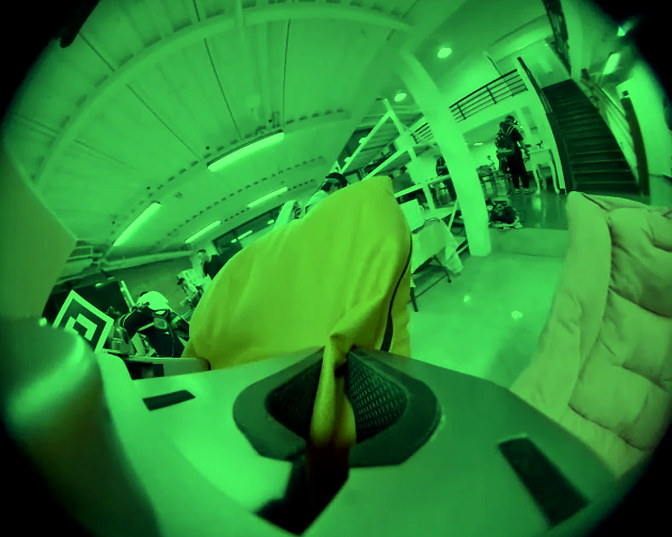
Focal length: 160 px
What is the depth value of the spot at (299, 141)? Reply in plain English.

In this image, the depth of the spot at (299, 141) is roughly 2.84 meters.

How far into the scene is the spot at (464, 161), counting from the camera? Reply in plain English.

In camera coordinates, the spot at (464, 161) has a depth of 1.27 meters.

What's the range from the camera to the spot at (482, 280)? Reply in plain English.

Relative to the camera, the spot at (482, 280) sits at a depth of 1.24 meters.

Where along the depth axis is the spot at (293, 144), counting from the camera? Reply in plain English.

In this image, the depth of the spot at (293, 144) is roughly 2.87 meters.

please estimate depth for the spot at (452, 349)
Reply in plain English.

The distance between the lens and the spot at (452, 349) is 0.86 meters.

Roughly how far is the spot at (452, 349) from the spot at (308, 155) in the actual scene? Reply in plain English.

The distance separating the spot at (452, 349) and the spot at (308, 155) is roughly 4.63 meters.

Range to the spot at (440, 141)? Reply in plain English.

The spot at (440, 141) lies at roughly 1.31 meters from the camera.

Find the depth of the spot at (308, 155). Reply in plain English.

Looking through the camera, the spot at (308, 155) is about 3.60 meters away.

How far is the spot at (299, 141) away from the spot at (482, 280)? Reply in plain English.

The distance of the spot at (299, 141) from the spot at (482, 280) is about 3.88 meters.

